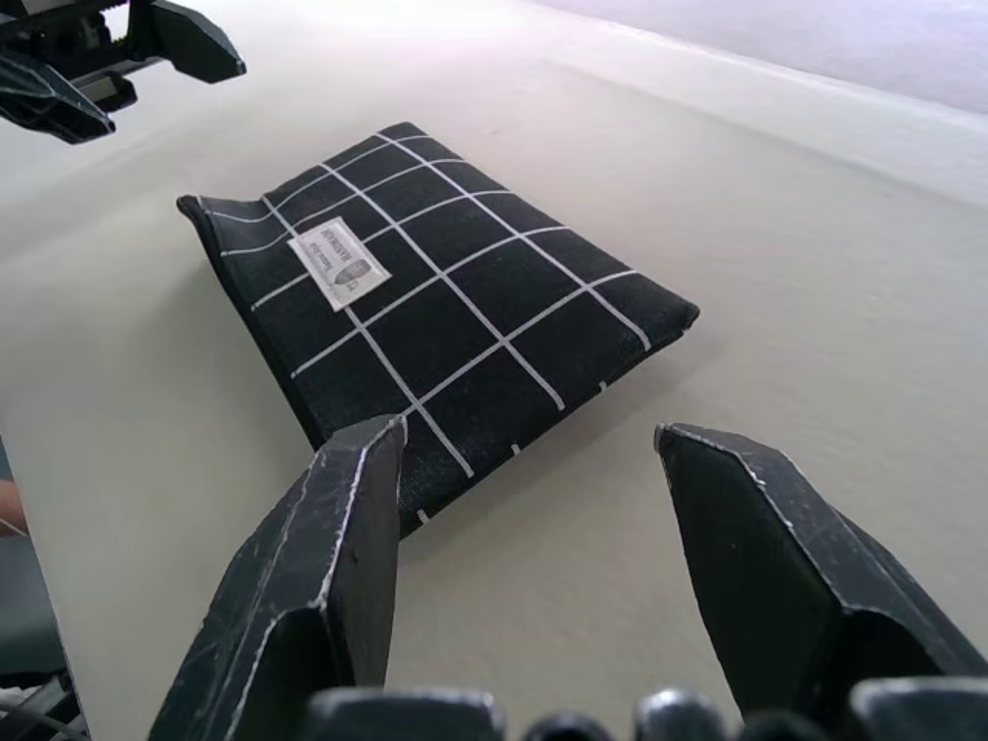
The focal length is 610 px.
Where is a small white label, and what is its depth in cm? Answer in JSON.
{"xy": [345, 269], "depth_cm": 24.3}
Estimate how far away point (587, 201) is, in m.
0.273
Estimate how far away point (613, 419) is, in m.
0.200
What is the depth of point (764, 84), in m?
0.299
